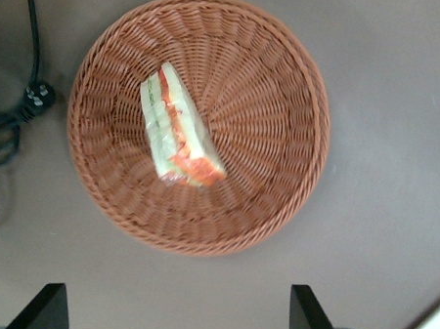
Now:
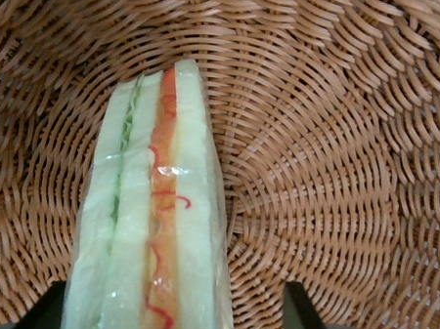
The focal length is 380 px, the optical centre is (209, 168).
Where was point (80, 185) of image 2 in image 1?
[139, 134]
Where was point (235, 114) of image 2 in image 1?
[194, 78]
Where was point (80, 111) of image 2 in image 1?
[128, 102]
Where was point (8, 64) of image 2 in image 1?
[95, 90]
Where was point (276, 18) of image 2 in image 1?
[196, 31]
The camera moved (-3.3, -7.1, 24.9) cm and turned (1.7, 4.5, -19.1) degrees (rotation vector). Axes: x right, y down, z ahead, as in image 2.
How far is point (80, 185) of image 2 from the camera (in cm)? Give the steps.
Match in image 1: (139, 134)
Lens distortion: small
Without the rotation = (139, 134) rotated by (-1.7, -4.5, 19.1) degrees = (122, 118)
Disparity in y = 118 - 185 = -67 px
Pixels from centre = 118 - 168 = -50 px
Depth = (focal length * move down - pixels from centre * move ahead) / disparity = (380 * (-7.1) - (-50) * 24.9) / (-67) = (-2698 - (-1245)) / (-67) = -1453 / (-67) = 21.7 cm
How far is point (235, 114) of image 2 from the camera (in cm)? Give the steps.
Match in image 1: (194, 78)
Lens distortion: small
Without the rotation = (194, 78) rotated by (-1.7, -4.5, 19.1) degrees = (193, 85)
Disparity in x = 193 - 235 = -42 px
Pixels from centre = 193 - 209 = -16 px
Depth = (focal length * move right - pixels from centre * move ahead) / disparity = (380 * (-3.3) - (-16) * 24.9) / (-42) = (-1254 - (-398.4)) / (-42) = -855.6 / (-42) = 20.4 cm
